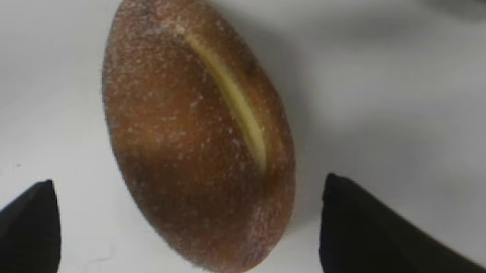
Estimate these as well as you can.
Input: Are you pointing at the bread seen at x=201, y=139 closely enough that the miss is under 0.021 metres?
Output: yes
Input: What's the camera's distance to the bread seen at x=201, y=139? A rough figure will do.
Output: about 0.14 metres
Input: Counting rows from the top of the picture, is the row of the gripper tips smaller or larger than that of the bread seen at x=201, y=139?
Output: larger
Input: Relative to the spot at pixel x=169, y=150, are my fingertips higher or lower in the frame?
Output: lower
